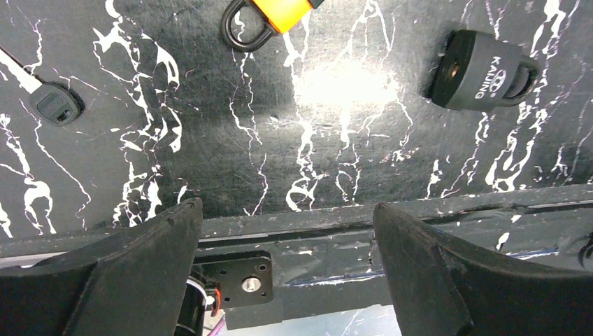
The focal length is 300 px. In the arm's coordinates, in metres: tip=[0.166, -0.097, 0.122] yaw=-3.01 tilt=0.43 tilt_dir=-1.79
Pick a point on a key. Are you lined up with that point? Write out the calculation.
Key: at (52, 101)
Where the gripper would land: (266, 131)
Offset right in the image ~ -0.147 m
Offset up in the image ~ 0.031 m
Image right, in the arm's axes = (cos(yaw), sin(yaw)) = (cos(-3.01), sin(-3.01)) = (-0.991, -0.131)
Image up, in the arm's axes = (-sin(yaw), cos(yaw)) = (0.131, -0.991)
Move = offset right * image right + offset up * image up = -0.147 * (-0.991, -0.131) + 0.031 * (0.131, -0.991) = (0.150, -0.011) m
New position = tip + move = (0.166, -0.097) + (0.150, -0.011) = (0.316, -0.108) m
Length of the move = sqrt(0.150**2 + (-0.011)**2) = 0.150 m
Lined up (within 0.02 m)? 0.150 >= 0.02, so no
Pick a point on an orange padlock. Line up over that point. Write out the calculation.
Orange padlock: at (282, 17)
Where the gripper would land: (266, 131)
Offset right in the image ~ 0.011 m
Offset up in the image ~ 0.083 m
Image right, in the arm's axes = (cos(yaw), sin(yaw)) = (cos(-3.01), sin(-3.01)) = (-0.991, -0.131)
Image up, in the arm's axes = (-sin(yaw), cos(yaw)) = (0.131, -0.991)
Move = offset right * image right + offset up * image up = 0.011 * (-0.991, -0.131) + 0.083 * (0.131, -0.991) = (0.000, -0.084) m
New position = tip + move = (0.166, -0.097) + (0.000, -0.084) = (0.166, -0.181) m
Length of the move = sqrt(0.000**2 + (-0.084)**2) = 0.084 m
Already lined up (within 0.02 m)? 0.084 >= 0.02, so no
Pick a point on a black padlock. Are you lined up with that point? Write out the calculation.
Black padlock: at (487, 73)
Where the gripper would land: (266, 131)
Offset right in the image ~ 0.164 m
Offset up in the image ~ 0.047 m
Image right, in the arm's axes = (cos(yaw), sin(yaw)) = (cos(-3.01), sin(-3.01)) = (-0.991, -0.131)
Image up, in the arm's axes = (-sin(yaw), cos(yaw)) = (0.131, -0.991)
Move = offset right * image right + offset up * image up = 0.164 * (-0.991, -0.131) + 0.047 * (0.131, -0.991) = (-0.156, -0.068) m
New position = tip + move = (0.166, -0.097) + (-0.156, -0.068) = (0.010, -0.165) m
Length of the move = sqrt((-0.156)**2 + (-0.068)**2) = 0.170 m
Lined up (within 0.02 m)? 0.170 >= 0.02, so no
